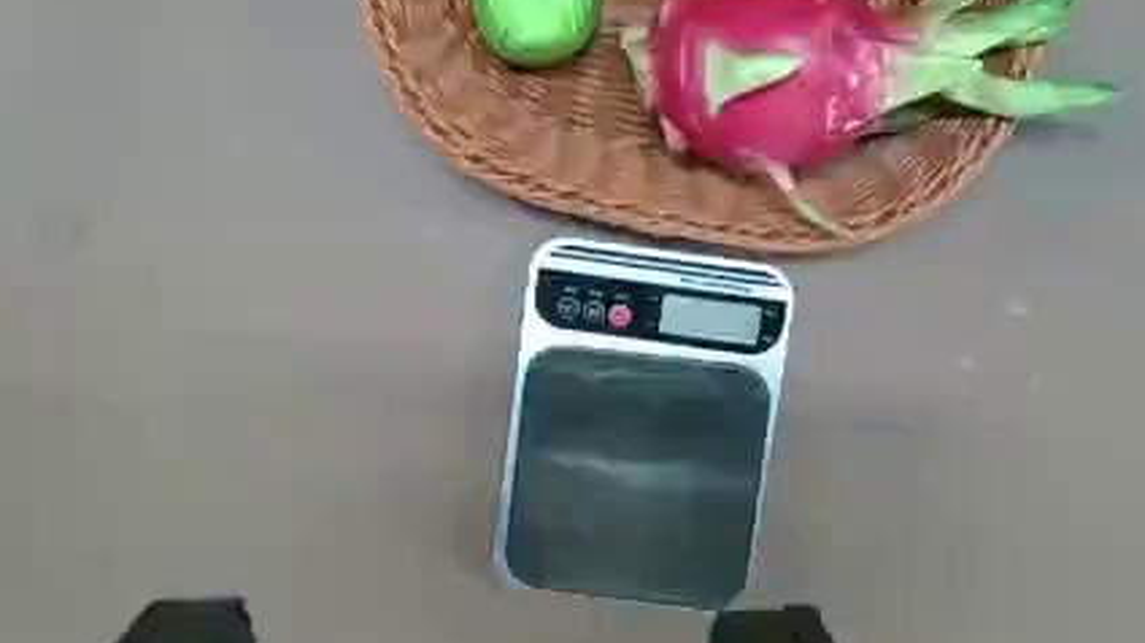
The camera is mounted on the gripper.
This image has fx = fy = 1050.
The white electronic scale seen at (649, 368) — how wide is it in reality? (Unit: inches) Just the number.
5.6
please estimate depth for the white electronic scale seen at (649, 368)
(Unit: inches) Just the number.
23.0
